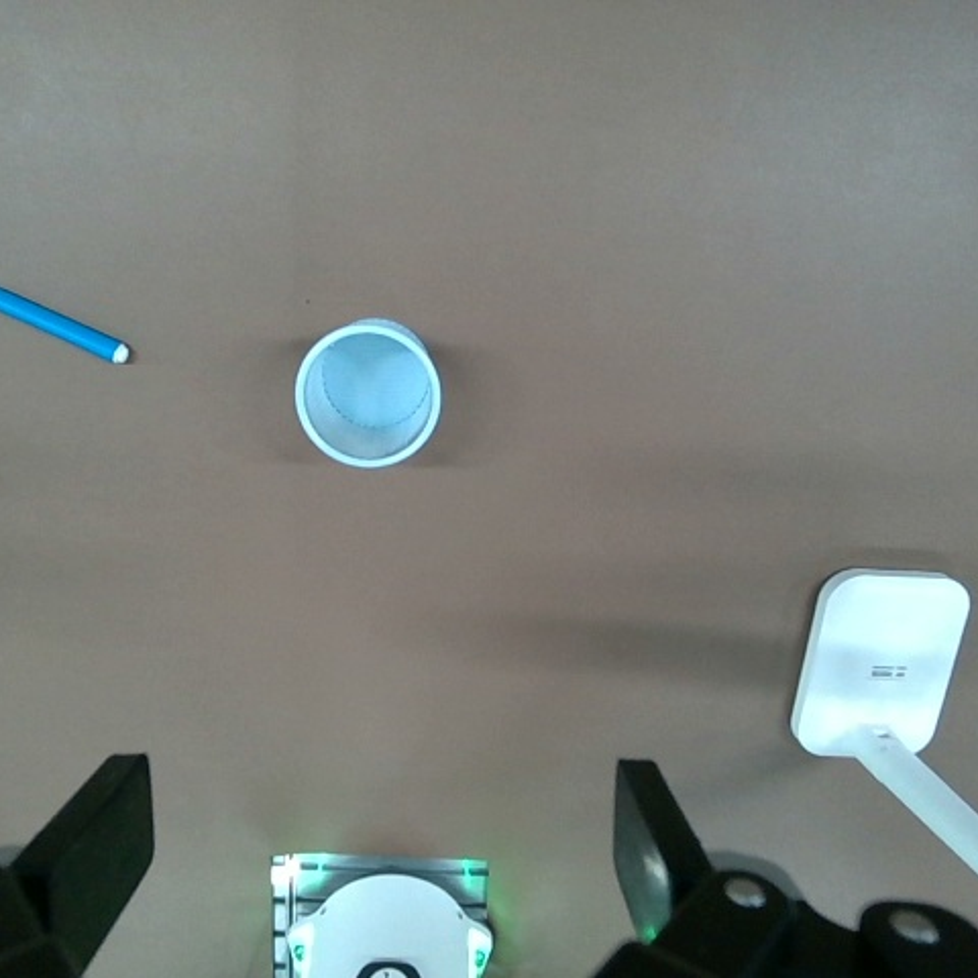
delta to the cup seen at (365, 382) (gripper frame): Left: 1.7 inches, up: 3.6 inches and forward: 16.5 inches
